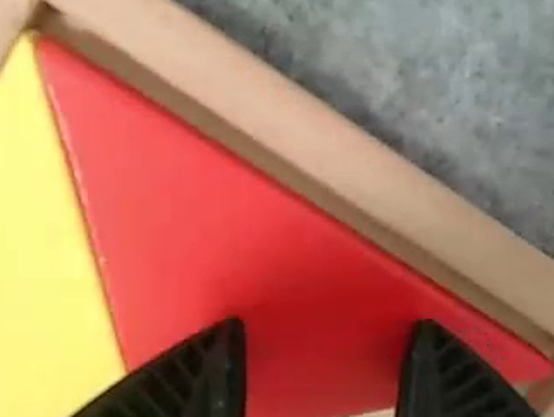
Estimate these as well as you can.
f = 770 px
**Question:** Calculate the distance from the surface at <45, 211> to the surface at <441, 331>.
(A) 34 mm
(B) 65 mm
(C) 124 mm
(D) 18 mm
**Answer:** B

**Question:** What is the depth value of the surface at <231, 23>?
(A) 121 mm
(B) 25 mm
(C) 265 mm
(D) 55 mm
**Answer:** A

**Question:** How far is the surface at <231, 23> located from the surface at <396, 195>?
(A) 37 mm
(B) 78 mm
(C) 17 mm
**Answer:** A

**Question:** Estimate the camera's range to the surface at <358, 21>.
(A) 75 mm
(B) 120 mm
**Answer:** B

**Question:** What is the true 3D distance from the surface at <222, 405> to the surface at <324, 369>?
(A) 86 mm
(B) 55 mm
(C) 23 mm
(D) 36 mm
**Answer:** C

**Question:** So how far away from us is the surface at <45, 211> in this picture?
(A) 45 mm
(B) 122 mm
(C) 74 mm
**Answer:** B

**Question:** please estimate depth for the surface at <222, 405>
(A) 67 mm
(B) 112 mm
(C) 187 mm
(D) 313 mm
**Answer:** B

